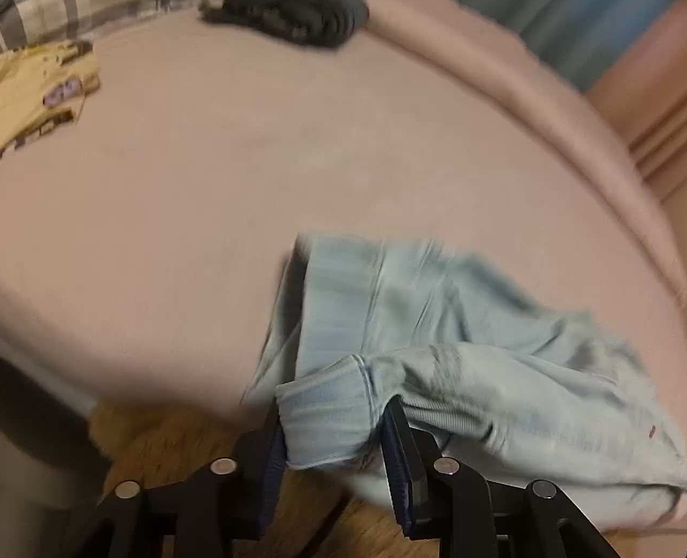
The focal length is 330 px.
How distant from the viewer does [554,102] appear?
0.535 m

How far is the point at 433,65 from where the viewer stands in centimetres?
52.1

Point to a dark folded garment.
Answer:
(287, 6)

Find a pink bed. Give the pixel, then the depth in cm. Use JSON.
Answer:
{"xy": [234, 192], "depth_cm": 20.3}

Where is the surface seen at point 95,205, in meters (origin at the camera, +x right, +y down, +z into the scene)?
(-0.155, -0.051, 0.163)

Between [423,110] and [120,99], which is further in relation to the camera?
[423,110]

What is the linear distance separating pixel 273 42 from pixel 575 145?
0.605 m

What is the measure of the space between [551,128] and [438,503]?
2.375 feet

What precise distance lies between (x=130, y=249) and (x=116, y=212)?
3.2cm

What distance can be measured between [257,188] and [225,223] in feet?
0.124

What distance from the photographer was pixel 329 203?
22.6 centimetres

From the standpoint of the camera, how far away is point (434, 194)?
0.278m

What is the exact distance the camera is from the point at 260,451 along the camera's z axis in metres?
0.079

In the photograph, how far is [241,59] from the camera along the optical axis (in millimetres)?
302

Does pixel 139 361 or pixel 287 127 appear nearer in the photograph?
pixel 139 361

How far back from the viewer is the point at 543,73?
0.738m

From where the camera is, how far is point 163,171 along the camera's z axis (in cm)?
19.3

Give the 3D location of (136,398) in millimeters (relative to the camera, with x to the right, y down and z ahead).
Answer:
(-98, 53, 127)

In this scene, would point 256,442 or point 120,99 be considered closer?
point 256,442
